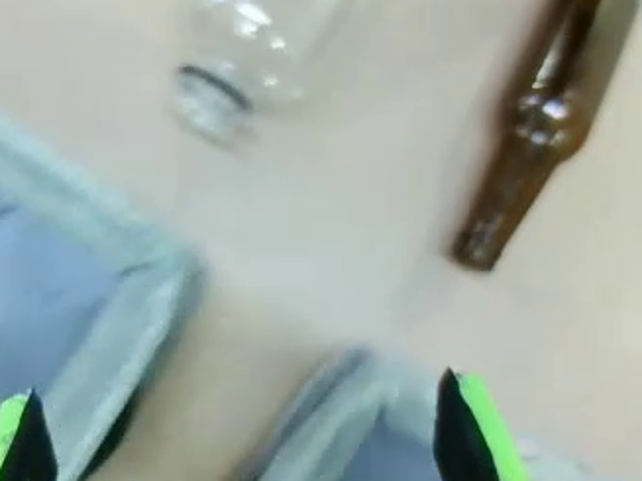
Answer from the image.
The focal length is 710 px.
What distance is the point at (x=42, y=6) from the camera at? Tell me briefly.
Looks like 36.9 centimeters.
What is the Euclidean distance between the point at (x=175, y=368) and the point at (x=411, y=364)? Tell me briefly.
About 12.5 centimeters, straight-line.
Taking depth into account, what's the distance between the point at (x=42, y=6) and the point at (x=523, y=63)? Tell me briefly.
That's roughly 27.0 centimeters.
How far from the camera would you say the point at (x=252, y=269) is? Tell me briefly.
The camera is 37.4 centimeters from the point at (x=252, y=269).
